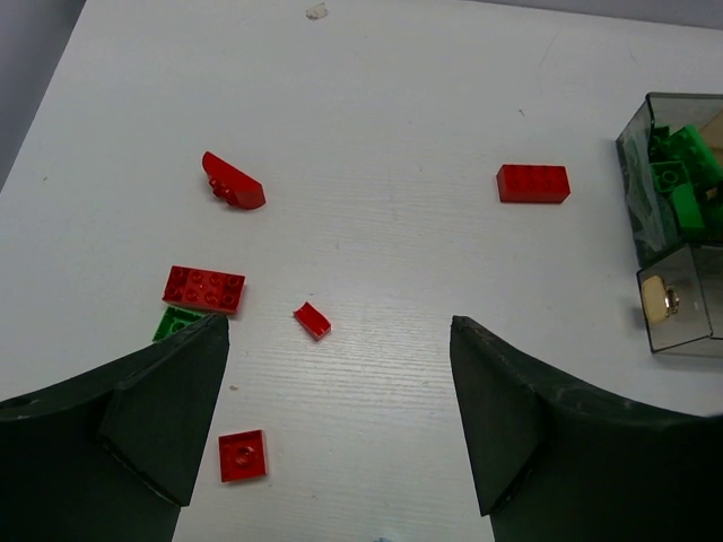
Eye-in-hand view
To make space for a caption beside the green brick at <684, 202>, away from the small red square brick at <242, 451>, should the image be padded on the right or left edge?
Answer: right
Would it be false to say the green brick at <684, 202> is to the left of the small red square brick at <242, 451> from the camera's view?
Answer: yes
